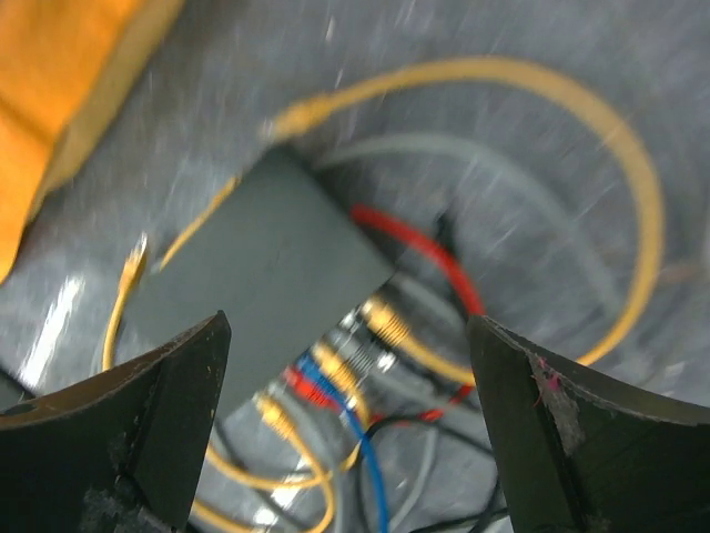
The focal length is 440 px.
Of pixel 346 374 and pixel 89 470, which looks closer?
pixel 89 470

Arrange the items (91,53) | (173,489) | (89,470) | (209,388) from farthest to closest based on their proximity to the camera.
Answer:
(91,53), (209,388), (173,489), (89,470)

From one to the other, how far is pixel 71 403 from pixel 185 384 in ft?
0.11

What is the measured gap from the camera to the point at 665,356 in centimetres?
25.3

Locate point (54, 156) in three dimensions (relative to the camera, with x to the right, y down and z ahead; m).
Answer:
(-0.186, -0.070, 0.269)

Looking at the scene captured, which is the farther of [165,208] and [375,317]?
[165,208]

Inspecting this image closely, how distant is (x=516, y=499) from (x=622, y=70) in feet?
0.76

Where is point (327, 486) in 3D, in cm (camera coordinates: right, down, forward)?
(-1.7, 14.9, 29.4)

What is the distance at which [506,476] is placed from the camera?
11.4 cm

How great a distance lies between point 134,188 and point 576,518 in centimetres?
32.6

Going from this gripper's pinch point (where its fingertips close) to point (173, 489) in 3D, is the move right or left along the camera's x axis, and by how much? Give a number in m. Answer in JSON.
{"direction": "left", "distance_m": 0.041}

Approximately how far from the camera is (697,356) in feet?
0.82

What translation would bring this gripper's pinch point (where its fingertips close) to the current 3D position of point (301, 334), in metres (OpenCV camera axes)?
(-0.029, 0.020, 0.113)

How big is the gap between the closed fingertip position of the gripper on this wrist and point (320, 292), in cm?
10.8

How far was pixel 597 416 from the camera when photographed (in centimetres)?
7.2

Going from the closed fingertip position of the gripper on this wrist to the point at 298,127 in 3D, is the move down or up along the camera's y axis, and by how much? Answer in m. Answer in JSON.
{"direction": "up", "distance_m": 0.099}

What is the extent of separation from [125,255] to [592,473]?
0.33 metres

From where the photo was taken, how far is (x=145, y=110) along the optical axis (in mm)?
302

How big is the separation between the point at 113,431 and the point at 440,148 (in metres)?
0.23

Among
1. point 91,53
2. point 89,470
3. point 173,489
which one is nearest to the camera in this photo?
point 89,470

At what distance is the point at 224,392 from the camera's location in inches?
11.03

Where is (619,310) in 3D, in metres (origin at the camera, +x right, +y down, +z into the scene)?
(0.158, 0.025, 0.255)

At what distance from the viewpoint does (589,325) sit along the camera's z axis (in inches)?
10.23

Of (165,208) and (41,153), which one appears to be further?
(165,208)

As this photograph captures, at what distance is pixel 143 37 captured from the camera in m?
0.26

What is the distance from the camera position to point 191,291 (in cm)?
27.2

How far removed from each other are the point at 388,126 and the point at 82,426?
23.6 cm
